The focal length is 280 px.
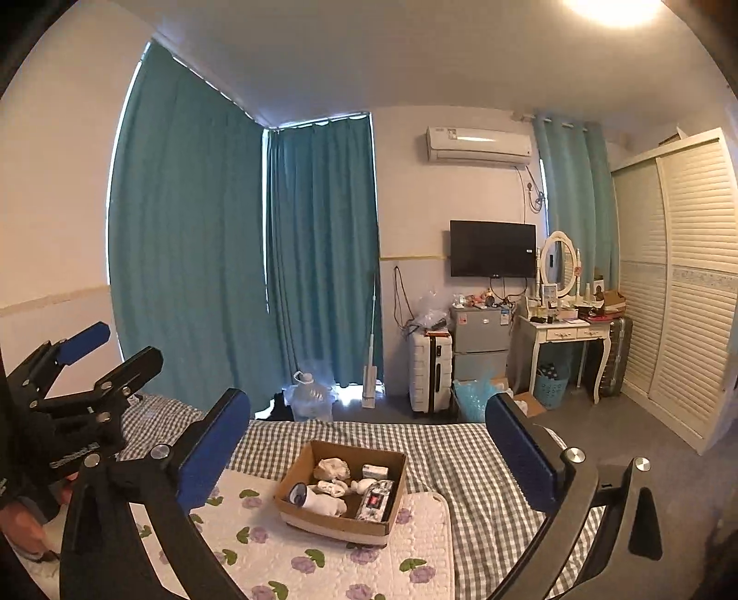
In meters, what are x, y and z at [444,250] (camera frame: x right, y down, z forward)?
(0.599, -0.468, 2.145)

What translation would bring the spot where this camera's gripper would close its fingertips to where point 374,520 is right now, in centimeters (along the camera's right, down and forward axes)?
(1.0, 33.1, 26.9)

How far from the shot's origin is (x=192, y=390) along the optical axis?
131.5cm

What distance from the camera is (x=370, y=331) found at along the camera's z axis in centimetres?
235.4

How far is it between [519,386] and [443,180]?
5.798ft

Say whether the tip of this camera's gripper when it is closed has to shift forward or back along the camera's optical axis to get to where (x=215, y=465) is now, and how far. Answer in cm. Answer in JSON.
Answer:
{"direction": "back", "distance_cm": 5.4}

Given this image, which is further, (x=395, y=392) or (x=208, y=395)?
(x=395, y=392)

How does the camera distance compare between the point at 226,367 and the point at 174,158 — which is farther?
the point at 226,367

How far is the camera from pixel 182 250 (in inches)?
50.18

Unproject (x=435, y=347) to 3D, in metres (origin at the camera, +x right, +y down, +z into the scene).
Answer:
(0.448, 0.251, 1.856)

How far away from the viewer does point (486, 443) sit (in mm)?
662

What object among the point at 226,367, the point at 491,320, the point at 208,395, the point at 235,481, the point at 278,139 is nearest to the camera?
the point at 235,481

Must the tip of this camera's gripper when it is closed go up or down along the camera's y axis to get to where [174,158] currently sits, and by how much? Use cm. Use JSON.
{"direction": "up", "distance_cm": 84.6}

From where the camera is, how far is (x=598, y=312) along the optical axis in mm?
1669

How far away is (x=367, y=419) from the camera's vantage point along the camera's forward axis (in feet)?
6.649

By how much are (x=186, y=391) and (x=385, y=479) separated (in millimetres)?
1259

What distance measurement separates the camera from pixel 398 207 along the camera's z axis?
216.0 centimetres

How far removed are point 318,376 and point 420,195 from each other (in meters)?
1.719

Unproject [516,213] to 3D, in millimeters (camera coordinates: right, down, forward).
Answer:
(1211, -789, 2005)

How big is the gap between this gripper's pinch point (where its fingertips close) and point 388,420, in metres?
2.026

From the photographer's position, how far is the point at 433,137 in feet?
6.069

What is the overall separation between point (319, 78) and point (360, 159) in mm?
813

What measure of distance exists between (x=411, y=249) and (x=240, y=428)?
219.4 cm

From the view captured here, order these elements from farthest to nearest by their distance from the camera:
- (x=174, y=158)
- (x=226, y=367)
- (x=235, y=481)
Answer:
1. (x=226, y=367)
2. (x=174, y=158)
3. (x=235, y=481)

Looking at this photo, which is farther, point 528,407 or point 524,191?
point 524,191

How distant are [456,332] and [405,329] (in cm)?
53.4

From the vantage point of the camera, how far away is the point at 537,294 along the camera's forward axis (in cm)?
199.2
